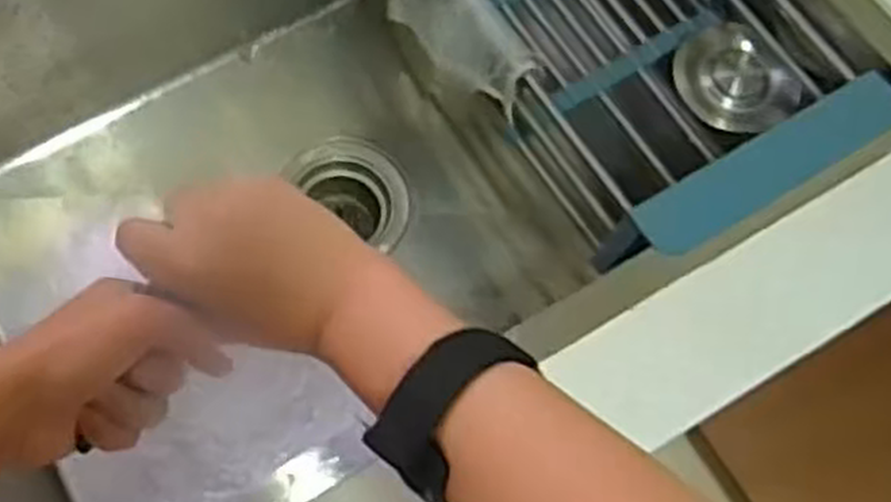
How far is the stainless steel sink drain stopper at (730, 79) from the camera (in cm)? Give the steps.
Edges: (690, 37), (777, 124)
Real size: about 8.5 cm
Size in pixels = sqrt((777 - 690)^2 + (124 - 37)^2) = 123 px
Focal length: about 980 px
Depth = focal length * real size / size in pixels = 980 * 8.5 / 123 = 67.7 cm
